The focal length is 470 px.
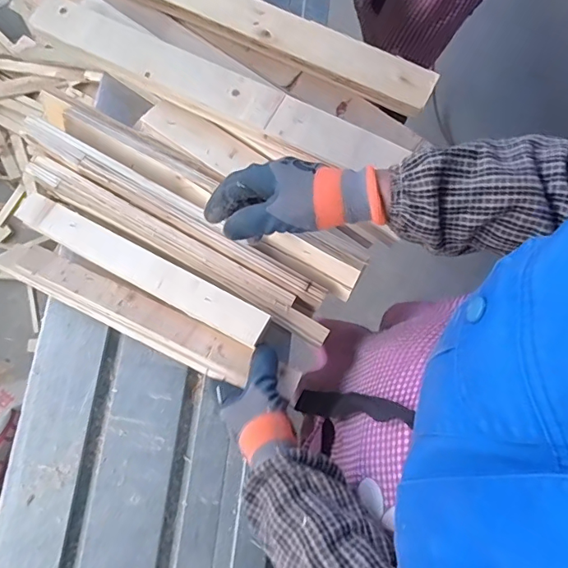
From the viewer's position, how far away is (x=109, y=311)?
20.52 inches

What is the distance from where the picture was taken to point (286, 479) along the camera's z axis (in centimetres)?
40.7

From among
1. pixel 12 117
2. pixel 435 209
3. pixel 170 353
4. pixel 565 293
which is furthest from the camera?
pixel 12 117

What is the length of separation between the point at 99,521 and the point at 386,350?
38.3 centimetres

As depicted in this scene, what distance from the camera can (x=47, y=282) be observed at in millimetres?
533

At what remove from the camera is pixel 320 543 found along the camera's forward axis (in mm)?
370

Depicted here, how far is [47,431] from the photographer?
1.817 ft

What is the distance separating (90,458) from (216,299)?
25.4 centimetres

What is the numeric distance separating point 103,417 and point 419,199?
44.8 cm

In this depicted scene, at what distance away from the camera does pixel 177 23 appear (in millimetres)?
622

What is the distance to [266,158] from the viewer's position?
0.581 meters

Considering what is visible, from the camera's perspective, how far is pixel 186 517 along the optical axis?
0.552 meters

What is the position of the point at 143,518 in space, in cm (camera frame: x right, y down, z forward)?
(-16.4, 27.1, 54.9)

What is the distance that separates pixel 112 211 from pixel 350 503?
1.299 feet

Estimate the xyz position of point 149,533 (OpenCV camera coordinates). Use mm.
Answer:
(-156, 288, 548)

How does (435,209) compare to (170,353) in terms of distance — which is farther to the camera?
(170,353)

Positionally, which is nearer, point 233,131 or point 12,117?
point 233,131

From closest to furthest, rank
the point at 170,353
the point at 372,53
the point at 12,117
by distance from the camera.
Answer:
the point at 170,353 → the point at 372,53 → the point at 12,117

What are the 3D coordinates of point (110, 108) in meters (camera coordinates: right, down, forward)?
(-0.247, -0.250, 0.644)

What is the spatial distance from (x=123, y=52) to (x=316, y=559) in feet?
1.847

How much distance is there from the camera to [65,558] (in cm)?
53.2

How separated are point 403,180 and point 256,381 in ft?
0.787

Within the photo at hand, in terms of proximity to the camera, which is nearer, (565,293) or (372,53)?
(565,293)
